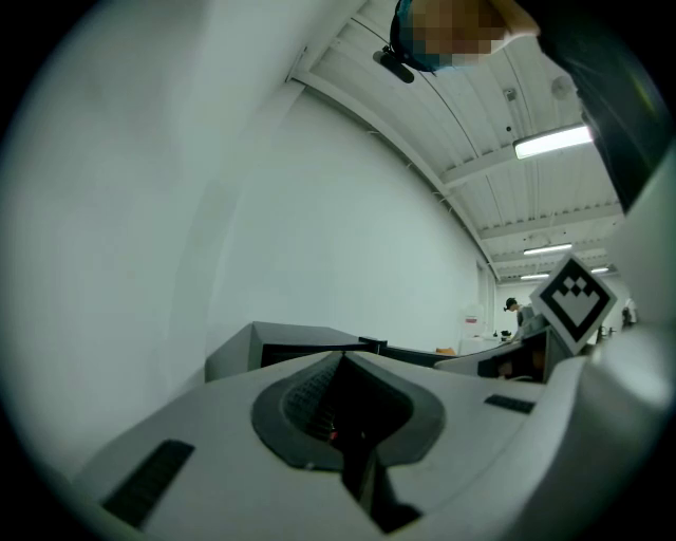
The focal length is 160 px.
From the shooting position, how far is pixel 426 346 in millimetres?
1374

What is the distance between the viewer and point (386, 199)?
127.7 centimetres

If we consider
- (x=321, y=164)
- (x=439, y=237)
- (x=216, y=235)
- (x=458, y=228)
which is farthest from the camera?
(x=458, y=228)

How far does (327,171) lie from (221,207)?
0.706 meters

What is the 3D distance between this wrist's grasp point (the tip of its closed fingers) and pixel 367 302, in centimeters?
92.7

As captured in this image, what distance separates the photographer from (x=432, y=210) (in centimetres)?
182.5

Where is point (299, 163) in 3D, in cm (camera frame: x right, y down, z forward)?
(-24.3, -65.0, 85.8)

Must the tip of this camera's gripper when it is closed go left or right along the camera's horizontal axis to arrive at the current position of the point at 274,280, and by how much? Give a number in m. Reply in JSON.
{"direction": "left", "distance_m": 0.305}

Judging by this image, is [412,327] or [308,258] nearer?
[308,258]

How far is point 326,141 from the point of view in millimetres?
1003

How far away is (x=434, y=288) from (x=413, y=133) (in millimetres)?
1751

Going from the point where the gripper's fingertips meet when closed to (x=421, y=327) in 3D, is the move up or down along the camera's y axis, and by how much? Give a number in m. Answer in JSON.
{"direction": "down", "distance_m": 0.493}

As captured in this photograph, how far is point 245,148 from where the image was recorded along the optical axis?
0.653 m

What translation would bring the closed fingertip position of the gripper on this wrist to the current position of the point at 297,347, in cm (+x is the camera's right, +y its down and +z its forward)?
(-11.5, 14.8, 26.9)

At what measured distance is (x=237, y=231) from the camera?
618 mm

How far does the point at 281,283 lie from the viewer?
71.5cm

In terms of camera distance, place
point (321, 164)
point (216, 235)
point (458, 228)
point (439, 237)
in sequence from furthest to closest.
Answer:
point (458, 228) > point (439, 237) > point (321, 164) > point (216, 235)

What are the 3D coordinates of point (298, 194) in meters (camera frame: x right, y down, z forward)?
(-0.227, -0.415, 0.830)

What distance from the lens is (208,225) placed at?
0.524m

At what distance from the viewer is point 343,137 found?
1111 millimetres

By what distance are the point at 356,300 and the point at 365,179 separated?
947 mm

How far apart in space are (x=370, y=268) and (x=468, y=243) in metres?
2.803

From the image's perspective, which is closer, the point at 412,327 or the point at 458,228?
the point at 412,327

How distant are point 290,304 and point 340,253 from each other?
1.357 ft

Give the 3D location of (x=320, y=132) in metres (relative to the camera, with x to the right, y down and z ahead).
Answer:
(-0.140, -1.032, 0.983)

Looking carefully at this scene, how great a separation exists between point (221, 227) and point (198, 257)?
0.505 ft

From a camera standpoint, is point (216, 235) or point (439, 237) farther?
point (439, 237)
